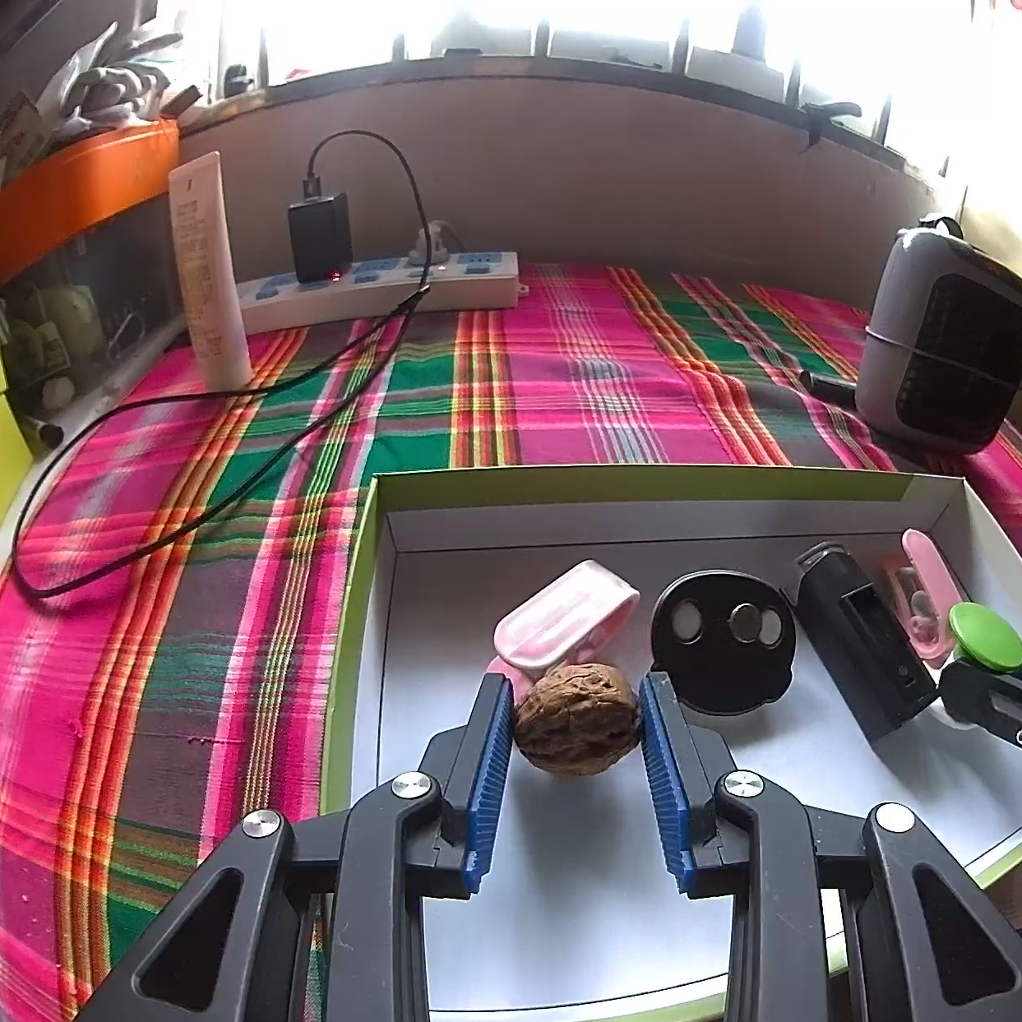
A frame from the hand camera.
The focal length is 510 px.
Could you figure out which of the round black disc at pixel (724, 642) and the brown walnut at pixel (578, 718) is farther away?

round black disc

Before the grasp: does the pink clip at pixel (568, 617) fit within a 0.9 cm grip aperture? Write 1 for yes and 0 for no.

0

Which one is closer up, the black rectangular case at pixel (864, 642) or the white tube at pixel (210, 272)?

black rectangular case

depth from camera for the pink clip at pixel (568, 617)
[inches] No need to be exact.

5

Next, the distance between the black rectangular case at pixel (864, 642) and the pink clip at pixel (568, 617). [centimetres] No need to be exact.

9

